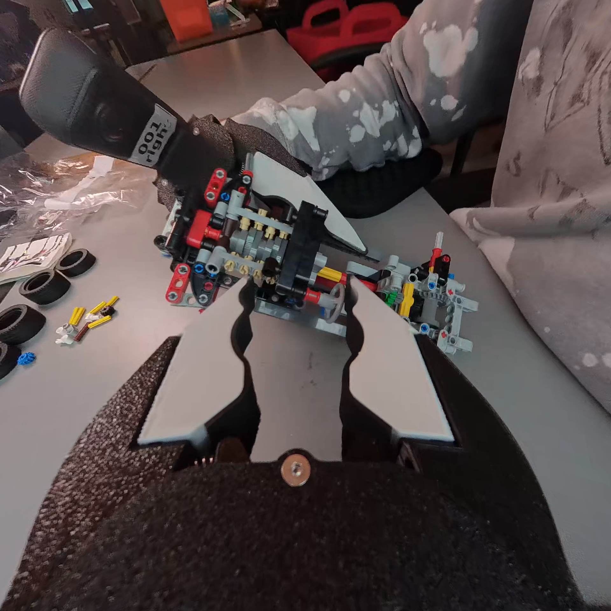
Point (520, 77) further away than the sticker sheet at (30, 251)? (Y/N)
N.
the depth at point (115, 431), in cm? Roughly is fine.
Estimated at 6 cm.
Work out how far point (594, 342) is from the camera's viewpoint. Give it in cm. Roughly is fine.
Point (594, 342) sits about 15 cm away.
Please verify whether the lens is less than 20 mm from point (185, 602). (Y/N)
N.
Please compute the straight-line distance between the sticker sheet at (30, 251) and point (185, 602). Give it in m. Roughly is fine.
0.55 m or so.
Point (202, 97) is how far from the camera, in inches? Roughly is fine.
Estimated at 27 in.
